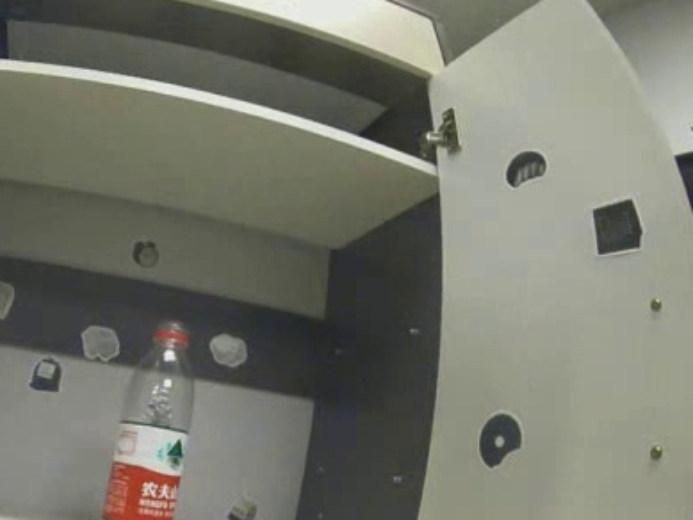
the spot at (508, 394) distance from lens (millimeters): 418
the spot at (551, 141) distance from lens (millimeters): 455
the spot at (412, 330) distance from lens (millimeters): 580
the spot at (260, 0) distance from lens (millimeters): 568
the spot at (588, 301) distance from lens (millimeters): 383
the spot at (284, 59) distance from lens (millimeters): 653
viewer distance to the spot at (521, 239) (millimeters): 465
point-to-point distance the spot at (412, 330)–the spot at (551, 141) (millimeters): 259
